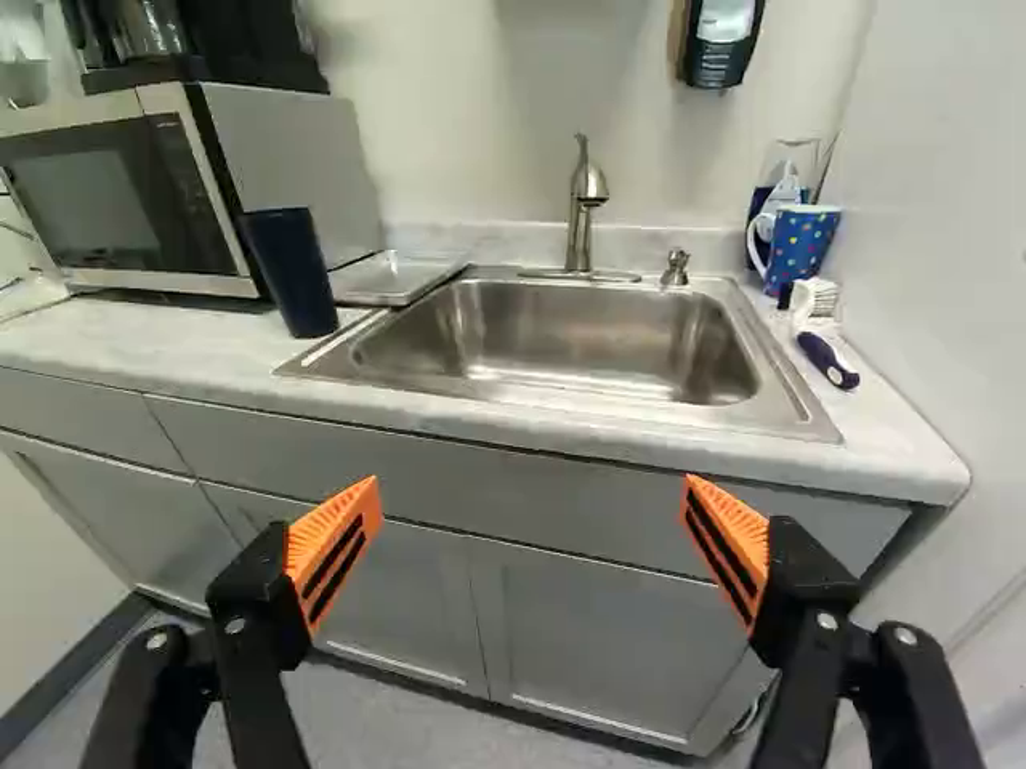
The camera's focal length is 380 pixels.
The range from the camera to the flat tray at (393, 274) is 79.2 centimetres.
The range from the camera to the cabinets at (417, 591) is 63.6 centimetres.
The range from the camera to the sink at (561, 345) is 83.6 centimetres.
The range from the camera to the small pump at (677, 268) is 74.8 centimetres.
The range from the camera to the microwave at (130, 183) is 57.2 centimetres.
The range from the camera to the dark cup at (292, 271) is 51.0 centimetres.
